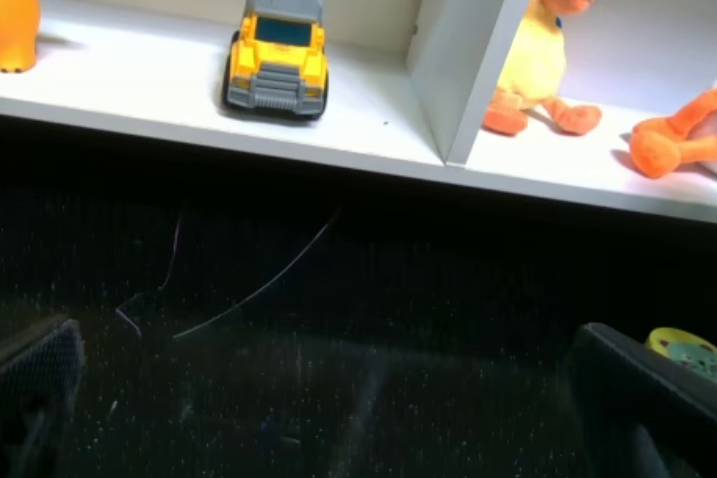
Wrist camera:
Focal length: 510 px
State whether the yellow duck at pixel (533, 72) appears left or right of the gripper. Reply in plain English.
Horizontally, the yellow duck at pixel (533, 72) is offset from the gripper to the right.

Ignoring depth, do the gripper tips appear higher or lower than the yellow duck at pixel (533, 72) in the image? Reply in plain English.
In the image, the gripper tips appear lower than the yellow duck at pixel (533, 72).

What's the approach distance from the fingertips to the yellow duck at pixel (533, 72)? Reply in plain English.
Looking down the gripper's axis, the fingertips are behind the yellow duck at pixel (533, 72) by 30.5 cm.

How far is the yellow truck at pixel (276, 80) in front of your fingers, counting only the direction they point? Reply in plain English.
The forward distance from the fingertips along the gripper's axis to the yellow truck at pixel (276, 80) is 22.6 cm.

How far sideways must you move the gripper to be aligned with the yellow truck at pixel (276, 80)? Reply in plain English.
The off-center distance of the yellow truck at pixel (276, 80) from the gripper centerline is 1.8 cm to the left.

